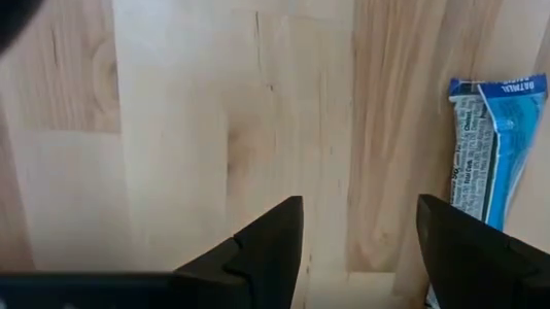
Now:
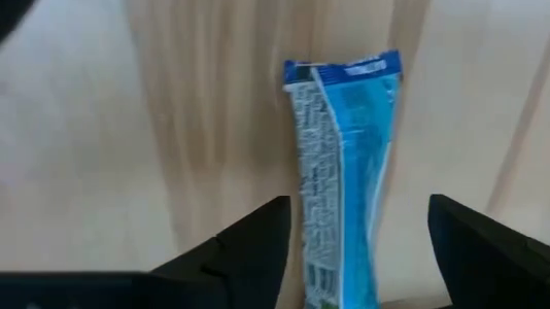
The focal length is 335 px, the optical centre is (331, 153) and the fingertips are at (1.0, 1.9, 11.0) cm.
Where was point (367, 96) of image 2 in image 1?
[519, 108]
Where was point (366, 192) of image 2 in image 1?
[510, 182]
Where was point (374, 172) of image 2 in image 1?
[517, 168]
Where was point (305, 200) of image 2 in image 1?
[455, 186]
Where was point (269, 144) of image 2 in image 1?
[428, 141]
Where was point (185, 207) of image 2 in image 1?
[360, 183]
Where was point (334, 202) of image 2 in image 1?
[482, 189]
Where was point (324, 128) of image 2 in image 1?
[482, 130]
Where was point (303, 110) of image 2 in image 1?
[465, 116]
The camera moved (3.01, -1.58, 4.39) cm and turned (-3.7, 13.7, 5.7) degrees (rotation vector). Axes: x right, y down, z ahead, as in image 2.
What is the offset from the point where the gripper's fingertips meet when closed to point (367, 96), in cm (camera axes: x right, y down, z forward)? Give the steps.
Match in image 1: (519, 108)
Lens distortion: small
Without the rotation = (519, 108) rotated by (3.7, -13.7, -5.7) degrees = (420, 78)
Shift in x = 420 - 367 = 53 px
Pixels from centre = 420 - 331 = 89 px
Depth = (focal length * move right - pixels from centre * move ahead) / shift = (335 * 3.01 - 89 * 4.39) / 53 = (1008.35 - 390.71) / 53 = 617.64 / 53 = 11.7 cm
Right of the camera = (x - centre x) * depth / focal length = (367 - 331) * 11.7 / 335 = 1.3 cm
Down from the camera = (y - centre y) * depth / focal length = (96 - 153) * 11.7 / 335 = -2.0 cm
From the fingertips = (right, down, depth) - fingertips = (1.3, -2.0, 11.7) - (1.0, 1.9, 11.0) = (0.3, -3.9, 0.7) cm
Between the fingers? no
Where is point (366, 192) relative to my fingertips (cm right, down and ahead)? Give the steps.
Match in image 1: (510, 182)
Lens distortion: small
Without the rotation = (510, 182) rotated by (3.7, -13.7, -5.7) degrees = (418, 146)
Shift in x = 418 - 366 = 52 px
Pixels from centre = 418 - 331 = 87 px
Depth = (focal length * move right - pixels from centre * move ahead) / shift = (335 * 3.01 - 87 * 4.39) / 52 = (1008.35 - 381.93) / 52 = 626.42 / 52 = 12.0 cm
Right of the camera = (x - centre x) * depth / focal length = (366 - 331) * 12.0 / 335 = 1.3 cm
Down from the camera = (y - centre y) * depth / focal length = (192 - 153) * 12.0 / 335 = 1.4 cm
From the fingertips = (right, down, depth) - fingertips = (1.3, 1.4, 12.0) - (1.0, 1.9, 11.0) = (0.3, -0.5, 1.0) cm
Between the fingers? maybe
